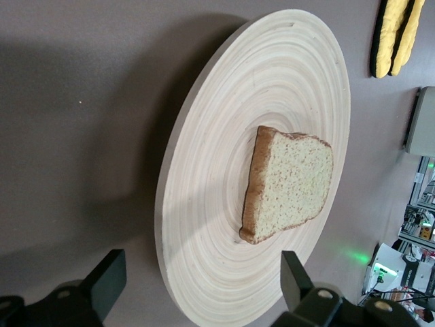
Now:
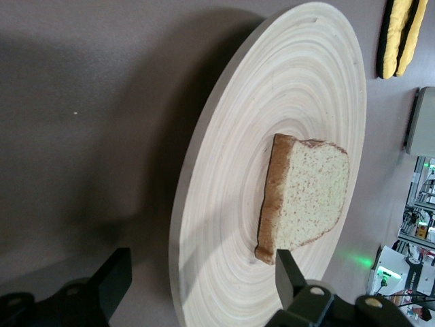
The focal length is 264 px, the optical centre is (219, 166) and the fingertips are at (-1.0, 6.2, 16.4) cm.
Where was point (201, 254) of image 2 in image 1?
[185, 227]
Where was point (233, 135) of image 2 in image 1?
[215, 125]
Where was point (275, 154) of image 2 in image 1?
[258, 144]
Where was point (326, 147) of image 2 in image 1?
[309, 140]
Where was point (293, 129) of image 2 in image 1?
[278, 122]
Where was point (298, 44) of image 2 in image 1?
[277, 46]
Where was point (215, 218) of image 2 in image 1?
[199, 196]
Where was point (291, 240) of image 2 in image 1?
[273, 224]
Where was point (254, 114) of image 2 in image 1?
[236, 107]
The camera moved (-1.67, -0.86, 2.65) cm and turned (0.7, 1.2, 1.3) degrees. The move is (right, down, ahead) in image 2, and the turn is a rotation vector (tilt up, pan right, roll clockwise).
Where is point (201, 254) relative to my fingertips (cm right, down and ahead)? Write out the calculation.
Same point in image 1: (185, 227)
Lens distortion: small
Without the rotation = (185, 227) rotated by (-0.7, -1.2, -1.3) degrees = (181, 231)
Shift in y = 231 - 254 = -23 px
Pixels from centre = 231 - 166 = 65 px
Depth = (focal length · move down - pixels from centre · move ahead) / shift = (264 · (-0.86) - 65 · 2.65) / (-23) = (-227.04 - 172.25) / (-23) = -399.29 / (-23) = 17.4 cm
Right of the camera = (x - centre x) · depth / focal length = (201 - 219) · 17.4 / 264 = -1.2 cm
Down from the camera = (y - centre y) · depth / focal length = (254 - 166) · 17.4 / 264 = 5.8 cm
From the fingertips = (right, down, depth) - fingertips = (-1.2, 5.8, 17.4) - (-1.0, 6.2, 16.4) = (-0.2, -0.4, 1.0) cm
Would closing now pinch that exact spot? maybe
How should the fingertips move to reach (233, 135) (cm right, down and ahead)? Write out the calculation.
Same point in image 1: (215, 125)
Lens distortion: small
Without the rotation = (215, 125) rotated by (-0.7, -1.2, -1.3) degrees = (209, 128)
Shift in x = 209 - 233 = -24 px
Pixels from centre = 209 - 219 = -10 px
Depth = (focal length · move right - pixels from centre · move ahead) / shift = (264 · (-1.67) - (-10) · 2.65) / (-24) = (-440.88 - (-26.5)) / (-24) = -414.38 / (-24) = 17.3 cm
Right of the camera = (x - centre x) · depth / focal length = (233 - 219) · 17.3 / 264 = 0.9 cm
Down from the camera = (y - centre y) · depth / focal length = (135 - 166) · 17.3 / 264 = -2.0 cm
From the fingertips = (right, down, depth) - fingertips = (0.9, -2.0, 17.3) - (-1.0, 6.2, 16.4) = (1.9, -8.2, 0.9) cm
Would closing now pinch that exact spot? no
